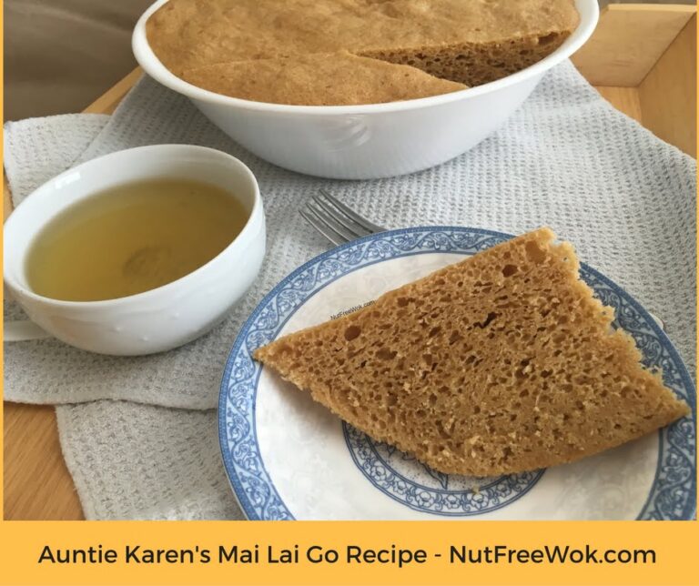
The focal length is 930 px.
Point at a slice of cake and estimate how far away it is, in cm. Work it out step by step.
Position in the image: (484, 367)
Opposite edges: (255, 356), (684, 403)
Span in the image = √((684 - 255)² + (403 - 356)²) = 432 px
Real span ≈ 15.4 cm
Depth = focal length · real span / span in the image = 930 · 15.4 / 432 = 33.2 cm
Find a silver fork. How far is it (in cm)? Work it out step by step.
Position in the image: (353, 225)
Opposite edges: (301, 211), (664, 326)
Span in the image = √((664 - 301)² + (326 - 211)²) = 381 px
Real span ≈ 17.0 cm
Depth = focal length · real span / span in the image = 930 · 17.0 / 381 = 41.5 cm
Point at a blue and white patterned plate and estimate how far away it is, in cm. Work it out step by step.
Position in the image: (390, 479)
Opposite edges: (222, 380), (692, 457)
Span in the image = √((692 - 222)² + (457 - 380)²) = 476 px
Real span ≈ 16.7 cm
Depth = focal length · real span / span in the image = 930 · 16.7 / 476 = 32.6 cm
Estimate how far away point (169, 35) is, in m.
0.440
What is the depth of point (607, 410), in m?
0.317
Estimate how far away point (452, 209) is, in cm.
42.7
